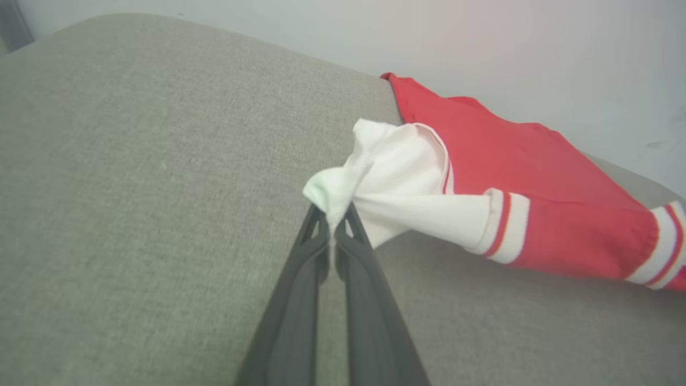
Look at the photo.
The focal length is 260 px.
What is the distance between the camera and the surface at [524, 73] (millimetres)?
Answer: ~507 millimetres
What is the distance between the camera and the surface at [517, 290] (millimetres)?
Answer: ~183 millimetres
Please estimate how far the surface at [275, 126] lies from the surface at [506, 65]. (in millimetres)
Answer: ~504 millimetres
